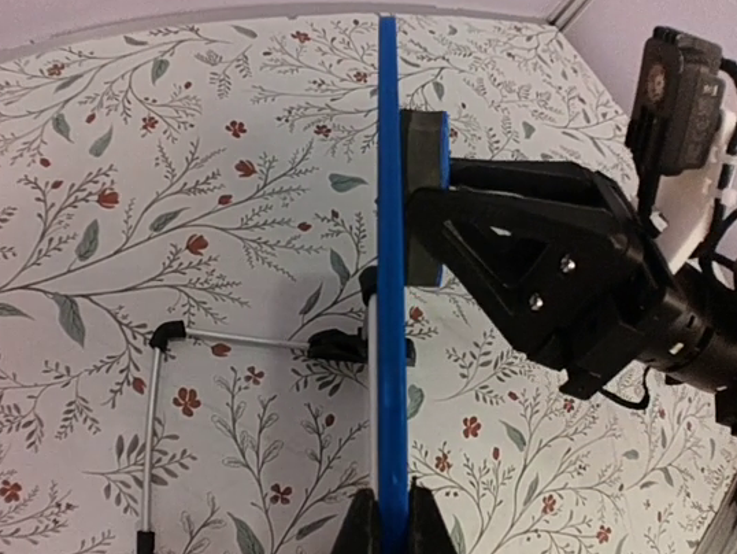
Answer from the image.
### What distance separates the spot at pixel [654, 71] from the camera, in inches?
~5.6 inches

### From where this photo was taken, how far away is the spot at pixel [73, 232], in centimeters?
~27.2 centimeters

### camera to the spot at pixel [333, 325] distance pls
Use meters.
~0.318 meters

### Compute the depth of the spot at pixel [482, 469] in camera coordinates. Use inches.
~12.3 inches

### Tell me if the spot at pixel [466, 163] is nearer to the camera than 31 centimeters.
yes

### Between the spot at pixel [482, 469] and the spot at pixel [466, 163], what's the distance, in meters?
~0.228 meters

